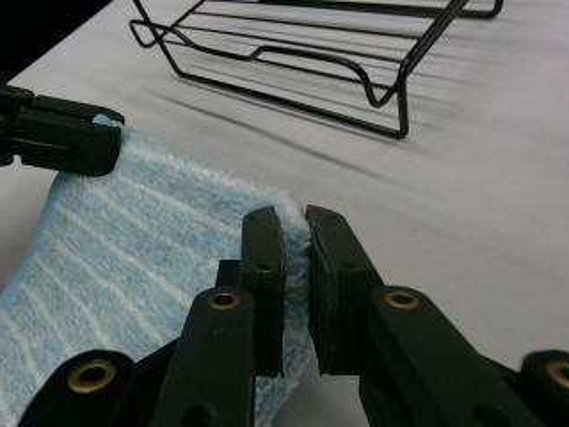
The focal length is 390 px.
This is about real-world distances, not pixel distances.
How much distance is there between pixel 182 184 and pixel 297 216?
0.064 meters

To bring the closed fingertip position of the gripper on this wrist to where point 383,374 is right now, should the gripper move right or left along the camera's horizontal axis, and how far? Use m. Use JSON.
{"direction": "right", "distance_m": 0.017}

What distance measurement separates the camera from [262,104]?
0.255m

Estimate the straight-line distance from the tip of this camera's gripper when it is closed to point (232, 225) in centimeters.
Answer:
2.1

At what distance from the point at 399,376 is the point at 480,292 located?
0.105 m

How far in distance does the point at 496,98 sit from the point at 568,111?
30mm

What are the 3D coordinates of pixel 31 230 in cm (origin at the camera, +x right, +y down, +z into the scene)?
(-17.1, 1.1, 24.8)

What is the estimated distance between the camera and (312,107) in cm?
23.3

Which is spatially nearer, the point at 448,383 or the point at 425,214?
the point at 448,383

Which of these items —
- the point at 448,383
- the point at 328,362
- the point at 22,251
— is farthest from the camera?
the point at 22,251

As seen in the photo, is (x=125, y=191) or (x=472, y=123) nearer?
(x=125, y=191)

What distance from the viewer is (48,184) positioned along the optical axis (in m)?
0.274

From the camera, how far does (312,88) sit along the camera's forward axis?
249 mm

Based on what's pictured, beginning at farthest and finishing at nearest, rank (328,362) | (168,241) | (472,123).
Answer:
(472,123)
(168,241)
(328,362)

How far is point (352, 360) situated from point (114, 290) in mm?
113

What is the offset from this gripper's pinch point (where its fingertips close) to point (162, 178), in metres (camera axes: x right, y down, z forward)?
(-0.052, -0.023, 0.046)

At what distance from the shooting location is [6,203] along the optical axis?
27.3 centimetres

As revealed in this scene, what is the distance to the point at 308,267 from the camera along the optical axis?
97 millimetres

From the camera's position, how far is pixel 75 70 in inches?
14.92

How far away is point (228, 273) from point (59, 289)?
12.3 centimetres

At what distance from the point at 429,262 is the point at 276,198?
0.265 feet

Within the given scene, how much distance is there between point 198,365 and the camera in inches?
2.14

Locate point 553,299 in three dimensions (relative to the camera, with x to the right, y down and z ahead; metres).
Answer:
(0.094, 0.030, 0.141)

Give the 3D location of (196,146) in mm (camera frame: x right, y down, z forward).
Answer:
(-58, -44, 249)

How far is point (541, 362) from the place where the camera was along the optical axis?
0.058 metres

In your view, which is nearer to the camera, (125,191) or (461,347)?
(461,347)

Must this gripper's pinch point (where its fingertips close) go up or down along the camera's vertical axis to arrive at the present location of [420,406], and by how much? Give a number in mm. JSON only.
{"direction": "down", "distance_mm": 17}
